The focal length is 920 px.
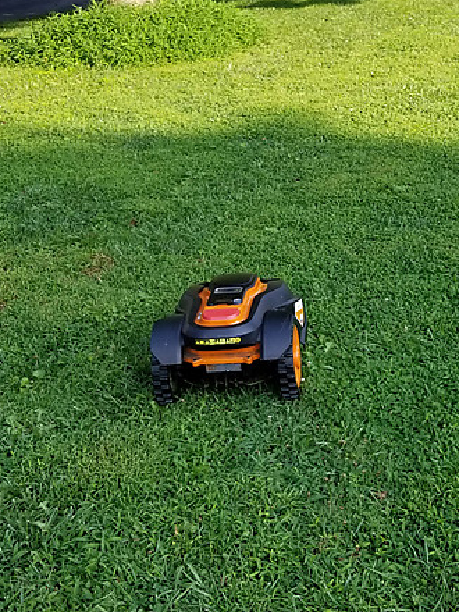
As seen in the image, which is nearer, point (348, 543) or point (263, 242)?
point (348, 543)

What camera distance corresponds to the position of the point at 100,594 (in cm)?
233

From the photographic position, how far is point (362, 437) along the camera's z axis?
2.78m

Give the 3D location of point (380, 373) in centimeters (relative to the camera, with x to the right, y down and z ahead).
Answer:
(51, 22, 310)

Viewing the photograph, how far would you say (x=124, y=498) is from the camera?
2.64m

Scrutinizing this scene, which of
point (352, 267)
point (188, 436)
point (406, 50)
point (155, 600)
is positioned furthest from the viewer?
point (406, 50)

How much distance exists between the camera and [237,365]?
286cm

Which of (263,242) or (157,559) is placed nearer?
(157,559)

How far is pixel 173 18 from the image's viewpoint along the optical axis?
9.01 metres

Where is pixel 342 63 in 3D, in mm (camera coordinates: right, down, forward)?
(1001, -2155, 7972)

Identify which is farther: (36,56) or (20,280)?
(36,56)

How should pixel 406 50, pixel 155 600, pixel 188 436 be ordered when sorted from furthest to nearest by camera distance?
pixel 406 50 > pixel 188 436 > pixel 155 600

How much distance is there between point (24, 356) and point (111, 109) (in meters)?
3.85

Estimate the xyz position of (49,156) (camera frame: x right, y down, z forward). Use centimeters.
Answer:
(-112, -94, 583)

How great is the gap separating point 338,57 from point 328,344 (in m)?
5.52

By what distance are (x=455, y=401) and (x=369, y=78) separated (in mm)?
4906

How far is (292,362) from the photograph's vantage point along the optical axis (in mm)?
2902

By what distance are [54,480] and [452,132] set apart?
3.83 meters

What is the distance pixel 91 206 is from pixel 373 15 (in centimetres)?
683

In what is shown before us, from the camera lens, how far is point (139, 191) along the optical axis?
199 inches

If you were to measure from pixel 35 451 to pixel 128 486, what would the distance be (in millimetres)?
362

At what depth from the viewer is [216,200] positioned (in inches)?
189

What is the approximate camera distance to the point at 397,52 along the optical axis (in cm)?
832
